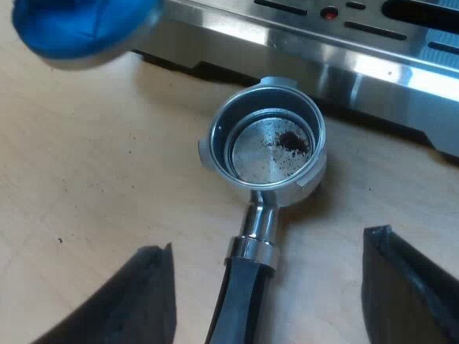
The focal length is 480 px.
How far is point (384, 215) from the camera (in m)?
0.274
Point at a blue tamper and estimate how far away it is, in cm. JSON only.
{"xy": [77, 9], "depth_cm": 14.6}
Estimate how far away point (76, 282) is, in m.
0.280
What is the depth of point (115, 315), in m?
0.085
